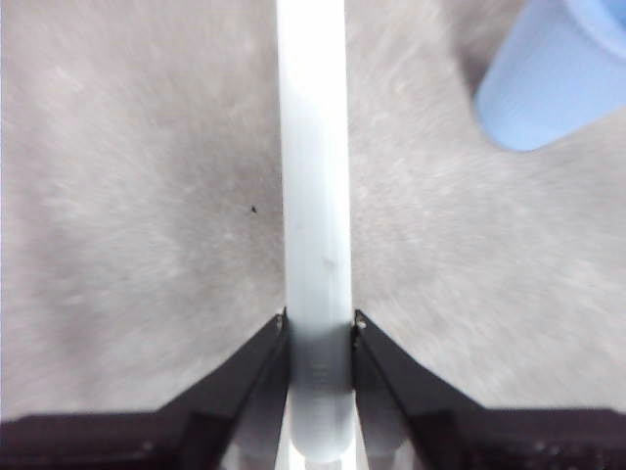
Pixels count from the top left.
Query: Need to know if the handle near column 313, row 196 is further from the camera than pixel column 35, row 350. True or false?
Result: False
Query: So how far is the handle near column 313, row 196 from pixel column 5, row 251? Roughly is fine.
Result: The straight-line distance between the handle near column 313, row 196 and pixel column 5, row 251 is 20 cm.
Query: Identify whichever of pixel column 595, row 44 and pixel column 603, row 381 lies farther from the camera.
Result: Between pixel column 603, row 381 and pixel column 595, row 44, the one that lies farther from the camera is pixel column 603, row 381.
